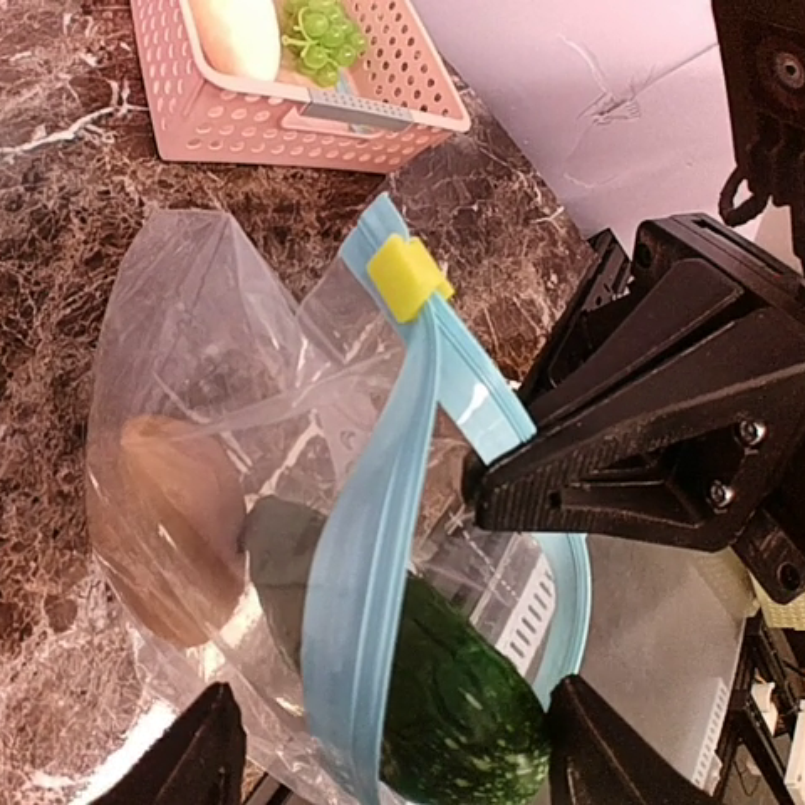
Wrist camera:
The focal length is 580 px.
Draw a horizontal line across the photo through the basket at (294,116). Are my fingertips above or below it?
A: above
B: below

B: below

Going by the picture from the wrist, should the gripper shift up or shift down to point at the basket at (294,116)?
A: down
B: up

B: up

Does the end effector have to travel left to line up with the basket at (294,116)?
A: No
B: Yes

B: Yes

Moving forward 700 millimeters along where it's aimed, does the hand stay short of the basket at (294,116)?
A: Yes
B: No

B: No

